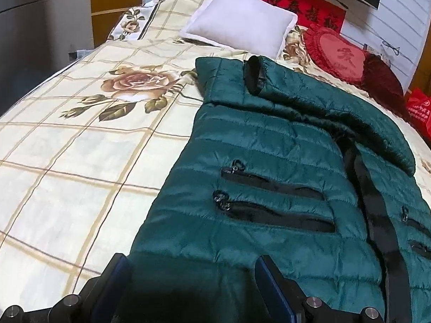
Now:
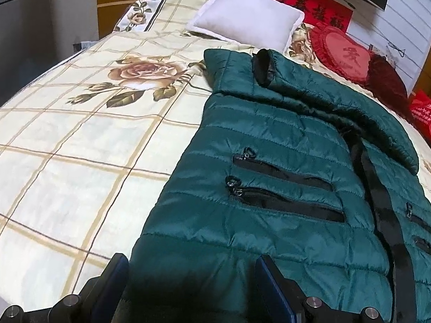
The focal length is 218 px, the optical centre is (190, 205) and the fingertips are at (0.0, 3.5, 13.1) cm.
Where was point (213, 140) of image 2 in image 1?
[202, 154]
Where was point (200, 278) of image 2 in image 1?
[187, 293]
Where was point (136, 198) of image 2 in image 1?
[127, 214]
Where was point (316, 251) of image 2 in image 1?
[303, 265]
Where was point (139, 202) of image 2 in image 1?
[130, 218]
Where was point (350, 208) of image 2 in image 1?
[342, 218]
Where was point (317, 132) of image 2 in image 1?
[309, 139]
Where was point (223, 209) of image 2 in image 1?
[210, 224]
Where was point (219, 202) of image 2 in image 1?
[206, 217]
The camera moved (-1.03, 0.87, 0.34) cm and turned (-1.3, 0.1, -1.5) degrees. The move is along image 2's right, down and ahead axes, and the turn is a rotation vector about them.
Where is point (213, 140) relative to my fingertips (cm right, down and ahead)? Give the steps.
Same point in image 1: (202, 154)
Lens distortion: too large to triangulate
Depth by eye ~ 21.2 cm
Right of the camera ~ 2.3 cm
Down from the camera ~ -6.6 cm
From the fingertips = (right, down, depth) - fingertips = (2.3, -6.6, 21.2) - (0.0, 3.5, 13.1) = (2.3, -10.1, 8.1) cm
Between the fingers? no
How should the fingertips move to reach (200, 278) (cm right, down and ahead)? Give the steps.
Same point in image 1: (187, 293)
Lens distortion: small
Without the rotation = (187, 293) rotated by (1.3, -0.1, 1.5) degrees = (184, 287)
Disparity in x = 184 - 200 = -16 px
Pixels from centre = 184 - 190 = -6 px
Depth = (focal length * move right - pixels from centre * move ahead) / disparity = (218 * (-1.03) - (-6) * 0.34) / (-16) = (-224.54 - (-2.04)) / (-16) = -222.5 / (-16) = 13.9 cm
Right of the camera ~ 0.7 cm
Down from the camera ~ 4.8 cm
From the fingertips = (right, down, depth) - fingertips = (0.7, 4.8, 13.9) - (0.0, 3.5, 13.1) = (0.7, 1.3, 0.8) cm
Between the fingers? maybe
